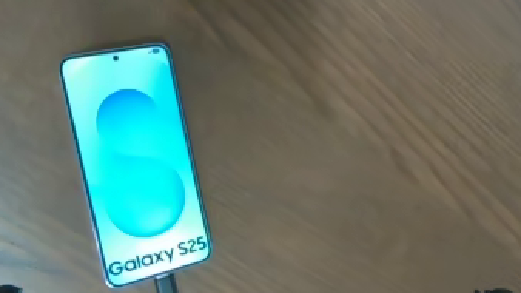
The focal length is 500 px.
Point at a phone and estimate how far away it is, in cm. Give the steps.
Position in the image: (117, 80)
Edge pixels: (111, 50), (161, 275)
Size in pixels = √((161 − 111)² + (275 − 50)²) = 230 px
True size ≈ 14.5 cm
Depth = focal length × true size / size in pixels = 500 × 14.5 / 230 = 31.5 cm
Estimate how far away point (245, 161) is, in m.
0.353
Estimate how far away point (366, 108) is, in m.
0.398
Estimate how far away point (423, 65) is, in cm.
42.4
